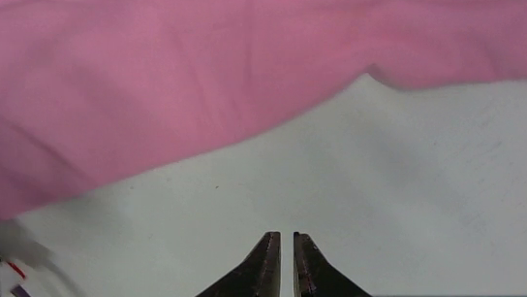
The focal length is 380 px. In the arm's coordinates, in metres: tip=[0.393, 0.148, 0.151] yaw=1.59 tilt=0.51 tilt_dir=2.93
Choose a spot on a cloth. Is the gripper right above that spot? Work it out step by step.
Cloth: pixel (130, 73)
Going straight down, the gripper lands at: (263, 147)
Offset right in the image: about -0.088 m
Offset up in the image: about 0.055 m
Image right, in the arm's axes = (cos(yaw), sin(yaw)) = (cos(1.59), sin(1.59)) = (-0.019, 1.000)
Image up, in the arm's axes = (-sin(yaw), cos(yaw)) = (-1.000, -0.019)
Move = offset right * image right + offset up * image up = -0.088 * (-0.019, 1.000) + 0.055 * (-1.000, -0.019) = (-0.053, -0.089) m
New position = tip + move = (0.393, 0.148) + (-0.053, -0.089) = (0.340, 0.059) m
Distance to move = sqrt((-0.053)^2 + (-0.089)^2) = 0.104 m
Lined up (within 0.02 m)? 0.104 >= 0.02, so no
